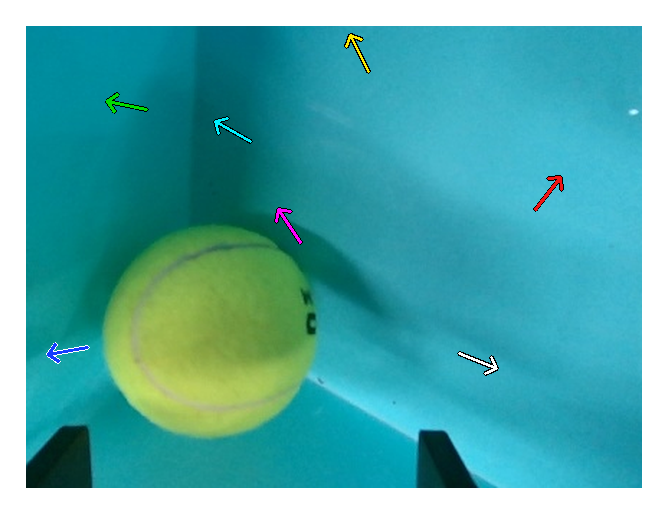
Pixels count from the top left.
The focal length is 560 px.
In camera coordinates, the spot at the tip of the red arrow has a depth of 13.5 centimetres.
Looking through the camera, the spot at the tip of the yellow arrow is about 13.6 centimetres away.
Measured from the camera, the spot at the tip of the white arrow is 18.0 centimetres away.
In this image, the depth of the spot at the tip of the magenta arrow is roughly 18.2 centimetres.
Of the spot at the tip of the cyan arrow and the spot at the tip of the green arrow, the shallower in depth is the spot at the tip of the green arrow.
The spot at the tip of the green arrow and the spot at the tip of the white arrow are 13.9 centimetres apart.
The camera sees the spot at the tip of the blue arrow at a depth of 17.0 centimetres.
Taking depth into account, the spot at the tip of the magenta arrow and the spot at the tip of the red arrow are 8.6 centimetres apart.
